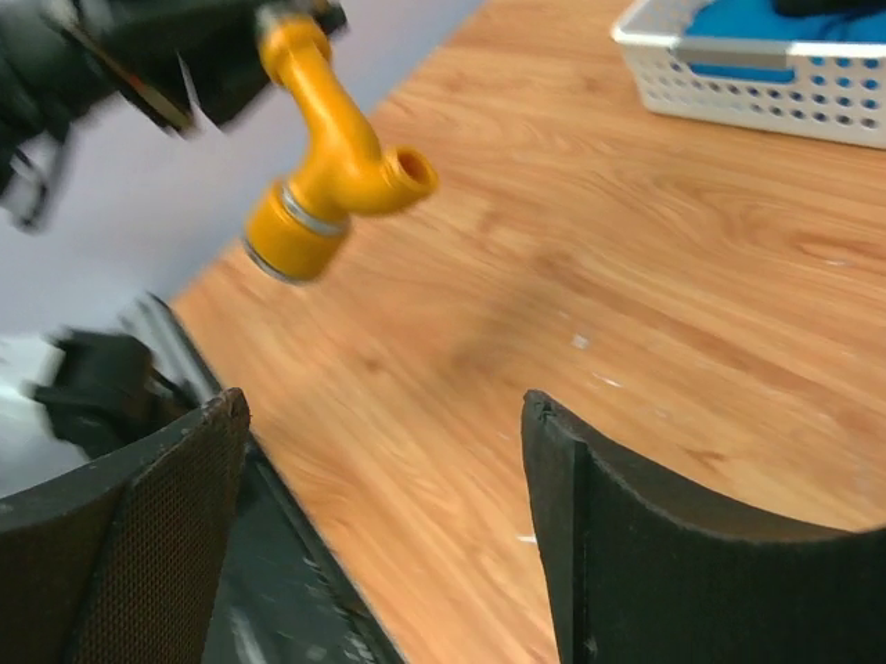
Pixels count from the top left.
Operator: How far forward until the jaws are level with the yellow faucet at (334, 159)? Reply in plain English.
Robot: 9.6 centimeters in the pointing direction.
Operator: Is my end effector aligned on the yellow faucet at (334, 159) inside 1 centimeter? True or false?
Robot: False
